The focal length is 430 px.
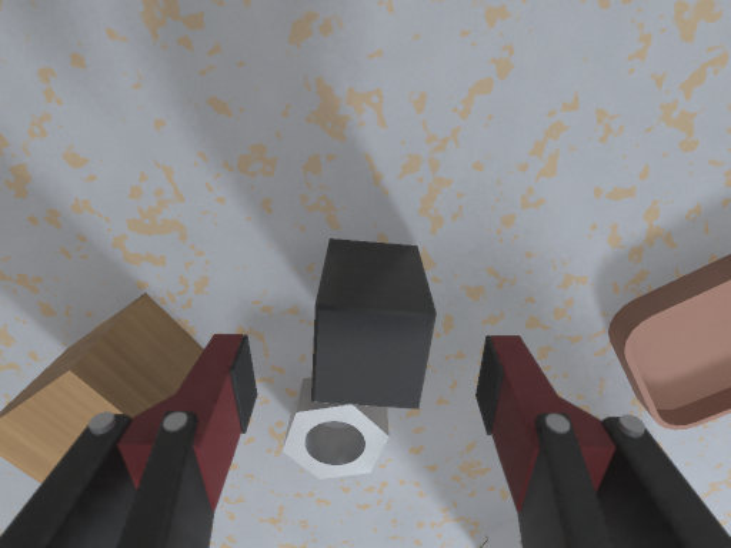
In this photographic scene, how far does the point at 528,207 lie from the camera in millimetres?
151

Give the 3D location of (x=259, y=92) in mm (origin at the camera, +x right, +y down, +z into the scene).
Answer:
(-34, -57, 135)

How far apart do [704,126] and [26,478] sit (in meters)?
0.33

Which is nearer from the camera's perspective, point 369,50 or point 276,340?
point 369,50

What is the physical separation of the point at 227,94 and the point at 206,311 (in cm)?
8.2

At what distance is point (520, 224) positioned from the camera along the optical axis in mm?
153

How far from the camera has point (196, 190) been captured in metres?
0.15

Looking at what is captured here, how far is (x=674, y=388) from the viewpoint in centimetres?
18.2

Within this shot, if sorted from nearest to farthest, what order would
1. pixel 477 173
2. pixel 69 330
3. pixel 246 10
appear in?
pixel 246 10, pixel 477 173, pixel 69 330

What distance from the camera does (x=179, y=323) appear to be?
0.17 metres

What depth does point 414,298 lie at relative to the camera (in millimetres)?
119

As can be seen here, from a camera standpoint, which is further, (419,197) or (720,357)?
(720,357)

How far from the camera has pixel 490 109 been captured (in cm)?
13.7

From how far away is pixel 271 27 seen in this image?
12.7 centimetres

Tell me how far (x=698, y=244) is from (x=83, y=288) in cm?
23.3

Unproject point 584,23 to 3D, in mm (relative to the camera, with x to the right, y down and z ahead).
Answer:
(65, -74, 126)

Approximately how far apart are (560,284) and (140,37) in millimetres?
165
